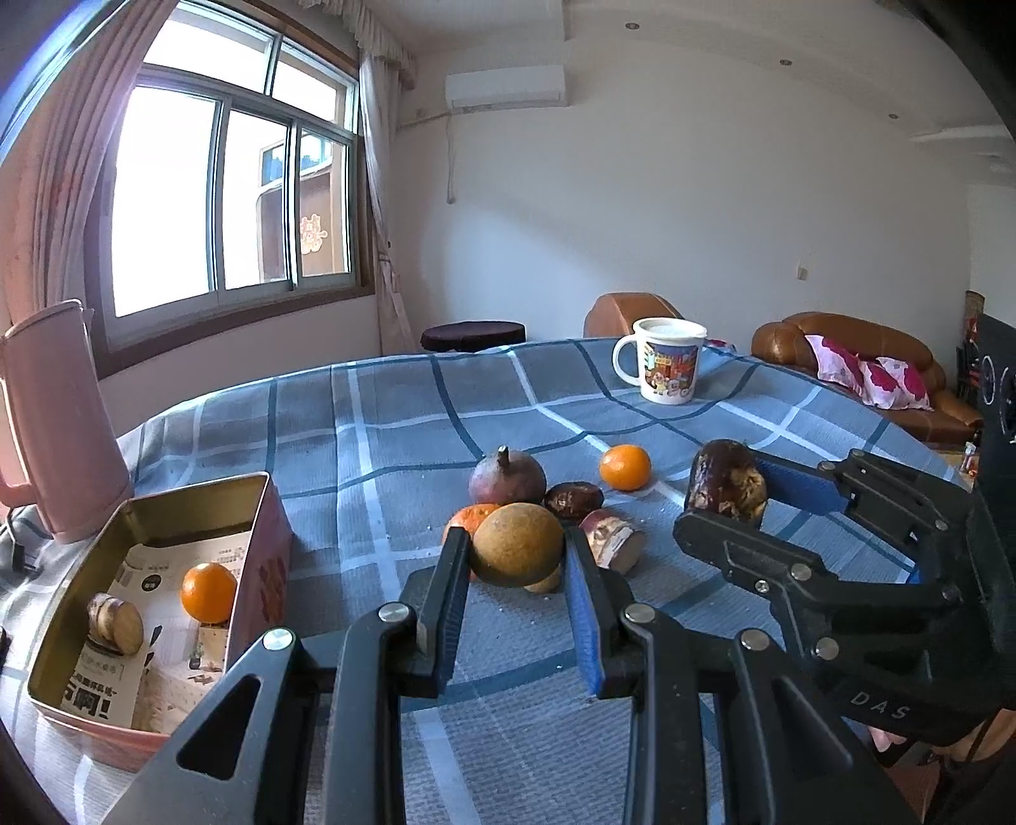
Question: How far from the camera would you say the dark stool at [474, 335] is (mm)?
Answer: 2131 millimeters.

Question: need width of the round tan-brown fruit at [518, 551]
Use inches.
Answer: 1.0 inches.

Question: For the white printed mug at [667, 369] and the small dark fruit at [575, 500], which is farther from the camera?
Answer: The white printed mug.

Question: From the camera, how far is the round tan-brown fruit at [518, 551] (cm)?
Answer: 10.6 centimeters.

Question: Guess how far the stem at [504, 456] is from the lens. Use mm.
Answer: 238 millimeters.

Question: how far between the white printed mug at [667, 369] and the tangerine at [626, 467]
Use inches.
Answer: 8.9 inches.

